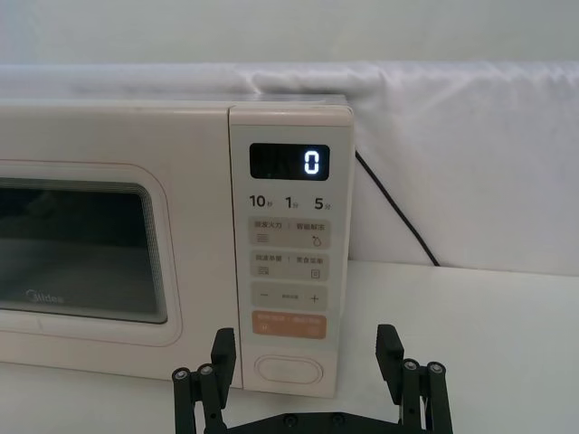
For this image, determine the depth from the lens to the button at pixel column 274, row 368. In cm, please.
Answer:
29.3 cm
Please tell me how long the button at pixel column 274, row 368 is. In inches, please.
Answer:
2.2 in
